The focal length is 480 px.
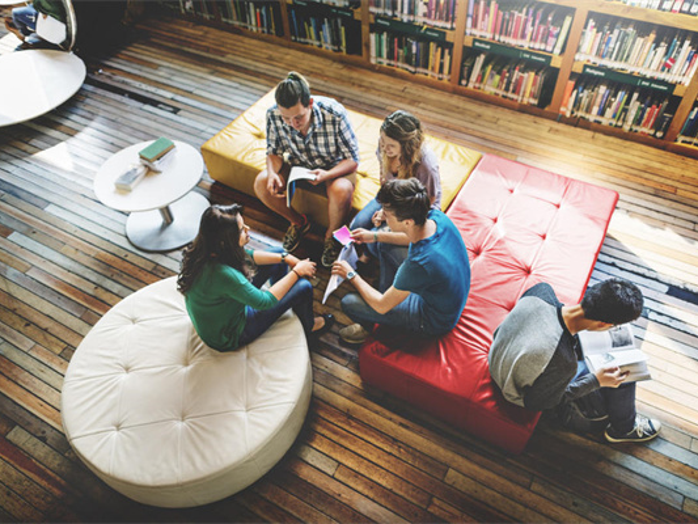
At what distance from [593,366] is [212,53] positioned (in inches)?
194

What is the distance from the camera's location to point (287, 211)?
3319 millimetres

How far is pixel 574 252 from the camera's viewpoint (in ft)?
9.11

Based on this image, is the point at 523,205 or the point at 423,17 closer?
the point at 523,205

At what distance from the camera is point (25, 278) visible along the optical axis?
11.0 ft

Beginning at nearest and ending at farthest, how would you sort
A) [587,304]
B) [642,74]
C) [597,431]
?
[587,304]
[597,431]
[642,74]

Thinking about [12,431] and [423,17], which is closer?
[12,431]

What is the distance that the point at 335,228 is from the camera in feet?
10.5

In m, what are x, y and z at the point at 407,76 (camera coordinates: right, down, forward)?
(0.59, -1.86, 4.77)

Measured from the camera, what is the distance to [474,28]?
4136 mm

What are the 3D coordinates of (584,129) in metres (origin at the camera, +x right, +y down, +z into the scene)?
(2.10, -1.18, 4.18)

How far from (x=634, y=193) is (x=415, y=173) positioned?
81.6 inches

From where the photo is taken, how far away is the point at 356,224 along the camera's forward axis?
296 centimetres

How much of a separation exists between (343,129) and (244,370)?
61.9 inches

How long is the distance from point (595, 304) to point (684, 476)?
126 cm

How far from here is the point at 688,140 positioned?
3.82 meters

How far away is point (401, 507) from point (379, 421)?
0.44 meters

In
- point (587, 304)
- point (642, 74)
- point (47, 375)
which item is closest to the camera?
point (587, 304)

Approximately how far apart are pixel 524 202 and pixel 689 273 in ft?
4.04

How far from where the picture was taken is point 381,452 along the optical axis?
2484mm

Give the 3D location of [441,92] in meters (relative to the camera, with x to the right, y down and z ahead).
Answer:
(0.91, -1.66, 4.64)

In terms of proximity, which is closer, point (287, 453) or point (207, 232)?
point (207, 232)

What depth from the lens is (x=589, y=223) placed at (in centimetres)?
291
